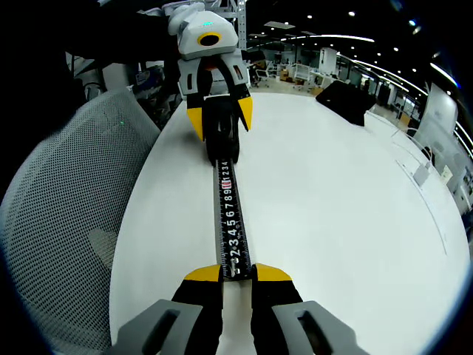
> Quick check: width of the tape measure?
2.4 centimeters
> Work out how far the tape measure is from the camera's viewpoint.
11.8 centimeters
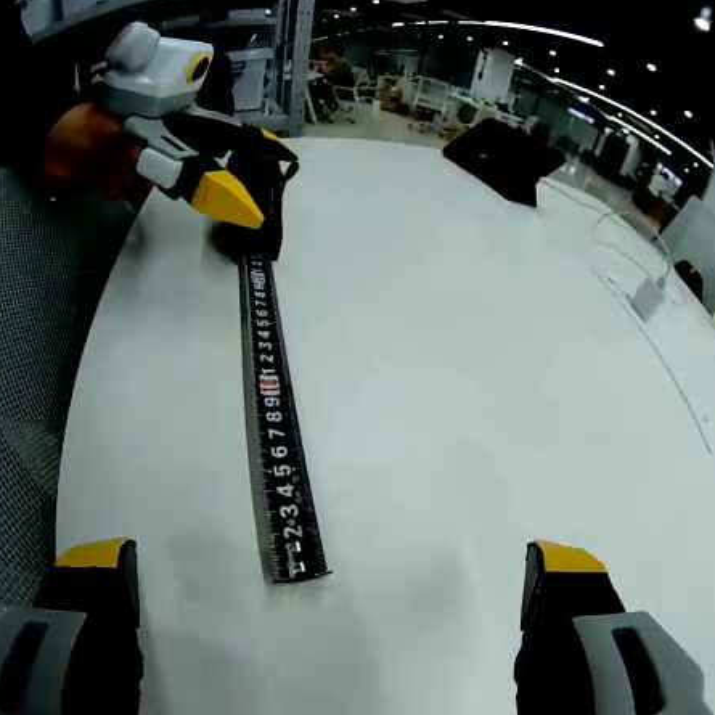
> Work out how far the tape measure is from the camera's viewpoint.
13.6 centimeters
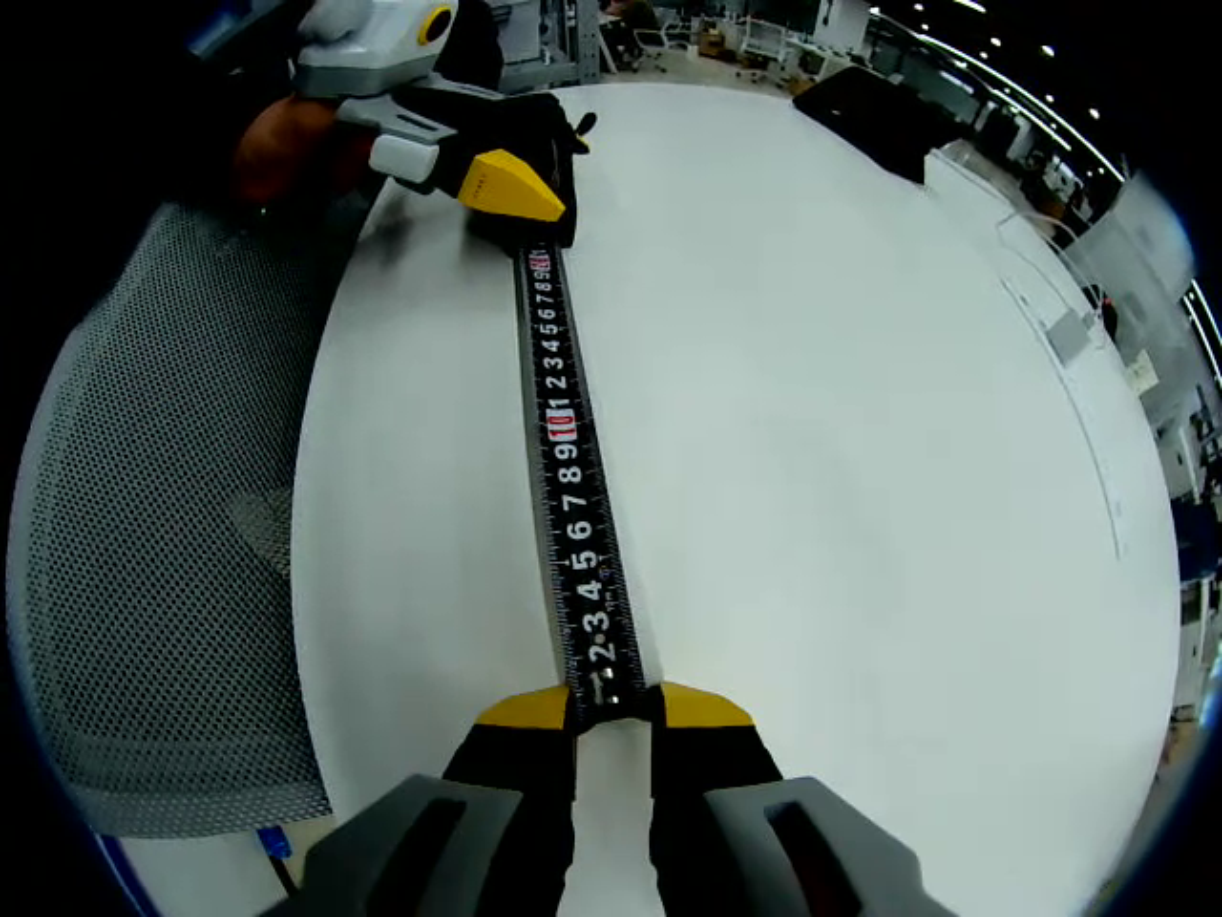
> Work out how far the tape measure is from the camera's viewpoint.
11.8 centimeters
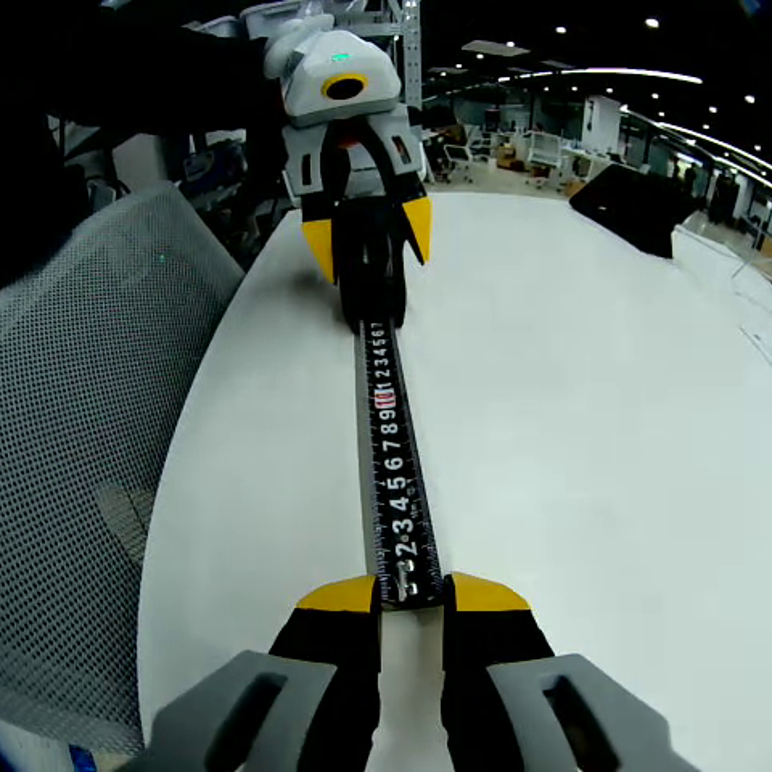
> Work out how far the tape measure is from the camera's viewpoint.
11.8 centimeters
